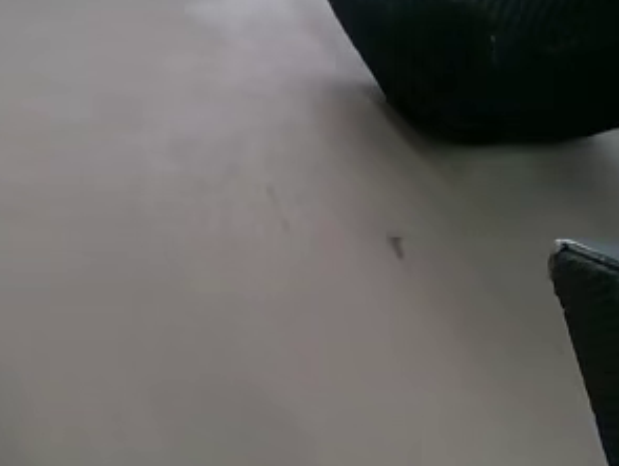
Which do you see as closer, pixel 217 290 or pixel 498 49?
pixel 217 290

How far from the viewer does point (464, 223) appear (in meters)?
0.258

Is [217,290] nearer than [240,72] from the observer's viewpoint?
Yes

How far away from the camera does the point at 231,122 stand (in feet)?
0.797

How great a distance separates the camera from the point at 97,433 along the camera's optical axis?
0.506 ft

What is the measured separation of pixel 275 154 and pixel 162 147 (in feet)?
0.116

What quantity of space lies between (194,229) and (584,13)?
0.512 feet

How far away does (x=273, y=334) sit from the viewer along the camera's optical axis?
0.193 meters

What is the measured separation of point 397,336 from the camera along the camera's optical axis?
20.9cm

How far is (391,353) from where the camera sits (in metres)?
0.204

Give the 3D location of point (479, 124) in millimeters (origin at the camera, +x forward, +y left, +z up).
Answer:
(279, -54, 35)

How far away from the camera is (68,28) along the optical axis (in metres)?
0.240

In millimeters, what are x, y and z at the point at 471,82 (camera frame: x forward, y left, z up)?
(266, -49, 47)

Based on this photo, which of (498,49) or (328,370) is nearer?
(328,370)

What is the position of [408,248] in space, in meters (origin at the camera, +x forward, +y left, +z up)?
(0.238, -0.027, -0.004)

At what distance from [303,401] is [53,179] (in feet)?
0.259

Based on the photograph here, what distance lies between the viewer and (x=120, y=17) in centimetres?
25.5

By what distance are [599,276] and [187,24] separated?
0.200 metres

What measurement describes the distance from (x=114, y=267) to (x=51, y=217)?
0.063 feet

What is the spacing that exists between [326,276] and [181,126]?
0.195 feet

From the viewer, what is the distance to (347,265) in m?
0.222
